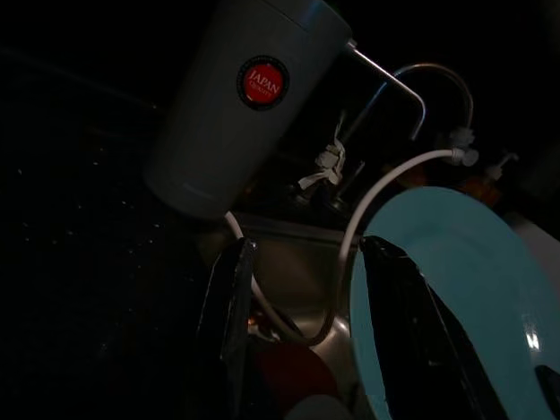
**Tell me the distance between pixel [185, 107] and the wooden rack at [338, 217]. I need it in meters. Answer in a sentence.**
This image doesn't seem to have a wooden rack in it.

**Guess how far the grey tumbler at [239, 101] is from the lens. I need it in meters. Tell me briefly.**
About 0.35 meters from the camera.

